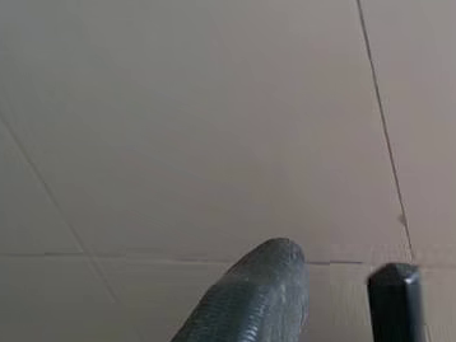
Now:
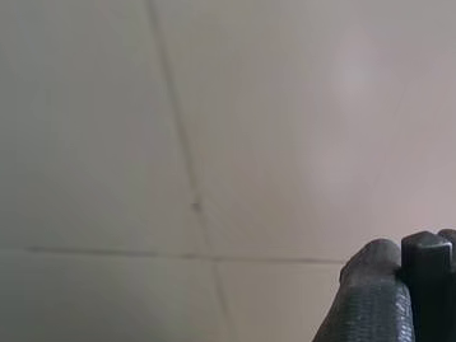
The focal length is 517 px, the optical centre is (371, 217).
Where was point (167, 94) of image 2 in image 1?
[377, 116]
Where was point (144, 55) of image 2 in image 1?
[359, 83]
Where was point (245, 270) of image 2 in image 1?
[445, 277]
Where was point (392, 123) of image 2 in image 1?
out of view
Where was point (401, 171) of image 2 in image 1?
out of view
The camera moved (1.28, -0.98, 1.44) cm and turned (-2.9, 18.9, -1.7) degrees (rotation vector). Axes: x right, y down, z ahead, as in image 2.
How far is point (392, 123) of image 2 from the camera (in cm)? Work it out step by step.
Match in image 1: out of view, so can't triangulate
Depth by eye ≈ 24.1 cm
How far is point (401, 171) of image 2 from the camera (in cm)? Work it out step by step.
Match in image 1: out of view, so can't triangulate
Depth by eye ≈ 25.7 cm
